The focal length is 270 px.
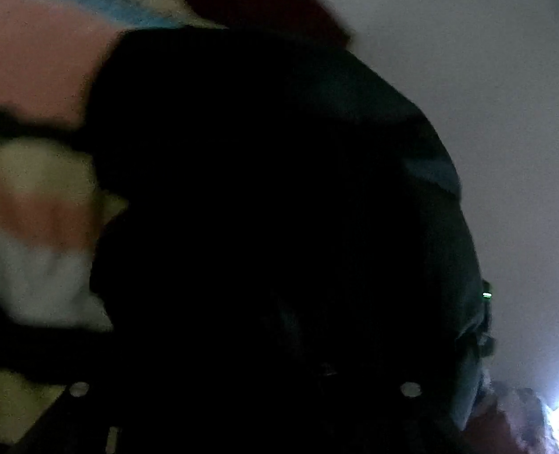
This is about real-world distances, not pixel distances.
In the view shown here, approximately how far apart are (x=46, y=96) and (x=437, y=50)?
1.645m

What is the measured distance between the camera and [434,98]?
107.7 centimetres

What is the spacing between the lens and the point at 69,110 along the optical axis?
0.641ft

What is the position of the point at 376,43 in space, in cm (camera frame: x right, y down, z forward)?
(64.3, -115.5, 135.9)

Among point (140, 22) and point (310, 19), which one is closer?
point (140, 22)

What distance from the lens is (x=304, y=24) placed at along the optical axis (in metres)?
1.237

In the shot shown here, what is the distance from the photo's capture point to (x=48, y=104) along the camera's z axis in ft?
0.578

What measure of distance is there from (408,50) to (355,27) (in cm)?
41.7

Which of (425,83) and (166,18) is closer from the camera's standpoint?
(166,18)

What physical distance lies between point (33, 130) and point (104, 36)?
364 mm

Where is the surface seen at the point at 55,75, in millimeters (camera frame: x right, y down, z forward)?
(-252, -189, 202)

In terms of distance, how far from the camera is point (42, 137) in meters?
0.156

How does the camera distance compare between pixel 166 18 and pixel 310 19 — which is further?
pixel 310 19

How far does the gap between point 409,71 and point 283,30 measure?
0.709 m

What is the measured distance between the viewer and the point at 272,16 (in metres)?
1.136

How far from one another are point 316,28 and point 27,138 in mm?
1630

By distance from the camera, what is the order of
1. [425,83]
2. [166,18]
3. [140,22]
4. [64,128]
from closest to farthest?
[64,128], [140,22], [166,18], [425,83]

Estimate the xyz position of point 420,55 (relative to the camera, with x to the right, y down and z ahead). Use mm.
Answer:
(809, -950, 1142)

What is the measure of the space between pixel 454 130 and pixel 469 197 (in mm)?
318

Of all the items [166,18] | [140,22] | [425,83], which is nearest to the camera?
[140,22]

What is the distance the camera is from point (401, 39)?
48.69 inches

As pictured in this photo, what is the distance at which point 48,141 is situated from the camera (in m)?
0.160

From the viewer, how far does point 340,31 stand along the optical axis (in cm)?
134.6
